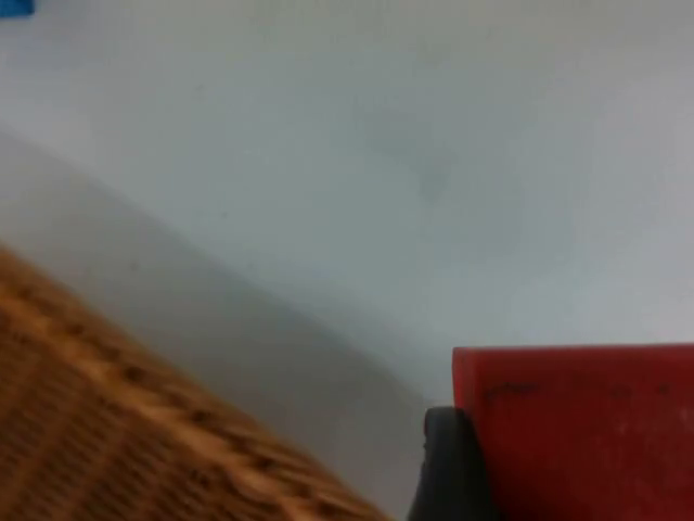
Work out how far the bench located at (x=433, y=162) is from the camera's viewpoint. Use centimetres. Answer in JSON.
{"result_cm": 28.3}
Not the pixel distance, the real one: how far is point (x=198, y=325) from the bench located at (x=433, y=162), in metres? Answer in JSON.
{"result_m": 0.121}
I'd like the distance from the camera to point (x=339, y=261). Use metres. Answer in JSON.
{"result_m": 0.281}
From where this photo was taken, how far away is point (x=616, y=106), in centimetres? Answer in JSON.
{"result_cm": 27.8}
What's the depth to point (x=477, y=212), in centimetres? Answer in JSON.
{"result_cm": 27.8}
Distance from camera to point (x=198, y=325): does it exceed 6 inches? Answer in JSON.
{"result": true}
